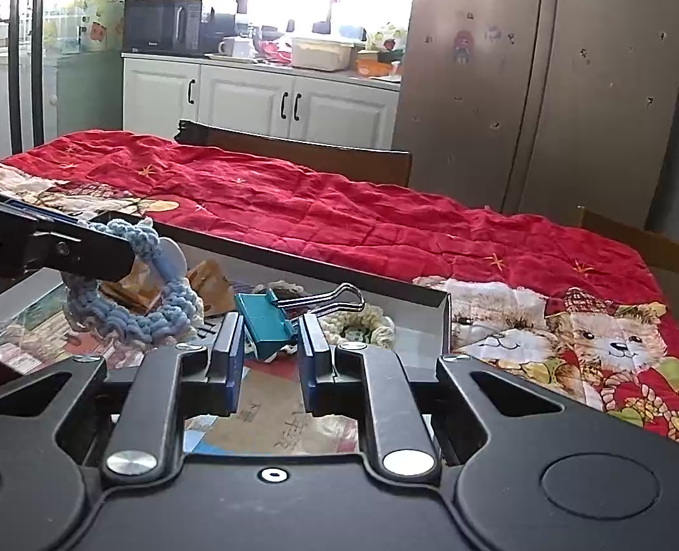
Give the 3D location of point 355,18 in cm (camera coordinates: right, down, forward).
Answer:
(10.2, -118.8, 196.7)

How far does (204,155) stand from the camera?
0.68 metres

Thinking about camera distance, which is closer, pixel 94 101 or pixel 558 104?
pixel 558 104

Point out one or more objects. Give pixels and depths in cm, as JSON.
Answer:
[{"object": "teal binder clip", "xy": [264, 322], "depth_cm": 14.6}]

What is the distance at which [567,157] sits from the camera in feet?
4.28

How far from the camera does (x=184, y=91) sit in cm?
190.5

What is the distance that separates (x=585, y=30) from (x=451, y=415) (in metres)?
1.46

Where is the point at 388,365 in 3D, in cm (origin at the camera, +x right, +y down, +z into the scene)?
(1.0, 1.8, 9.5)

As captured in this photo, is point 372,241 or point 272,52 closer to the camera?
point 372,241

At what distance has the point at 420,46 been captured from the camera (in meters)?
1.28

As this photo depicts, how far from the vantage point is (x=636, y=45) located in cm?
109.6

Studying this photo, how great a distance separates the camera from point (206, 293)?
33.5cm

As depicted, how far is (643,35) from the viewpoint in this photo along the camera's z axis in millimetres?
1073

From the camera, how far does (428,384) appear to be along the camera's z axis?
0.09m

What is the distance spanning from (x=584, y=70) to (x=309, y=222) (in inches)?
45.03

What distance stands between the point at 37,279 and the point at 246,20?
2088 mm

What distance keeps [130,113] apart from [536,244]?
2071 mm

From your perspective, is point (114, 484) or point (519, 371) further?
point (519, 371)
